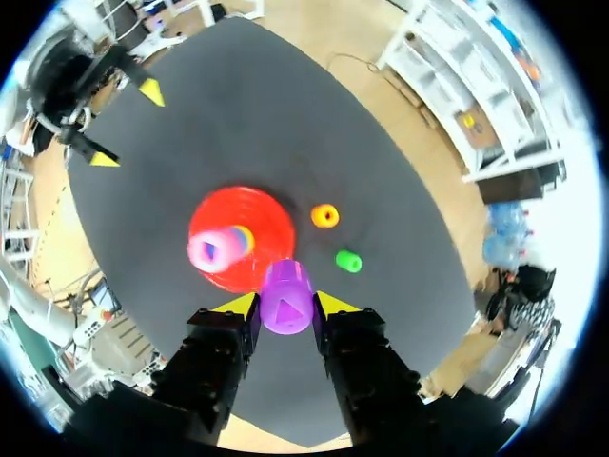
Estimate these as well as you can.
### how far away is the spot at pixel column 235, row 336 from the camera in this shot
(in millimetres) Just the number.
65

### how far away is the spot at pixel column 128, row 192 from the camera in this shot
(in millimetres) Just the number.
305

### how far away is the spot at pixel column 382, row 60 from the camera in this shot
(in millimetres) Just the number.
999

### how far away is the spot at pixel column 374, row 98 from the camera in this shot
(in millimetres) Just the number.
1101

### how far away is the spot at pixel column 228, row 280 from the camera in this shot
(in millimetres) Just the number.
298

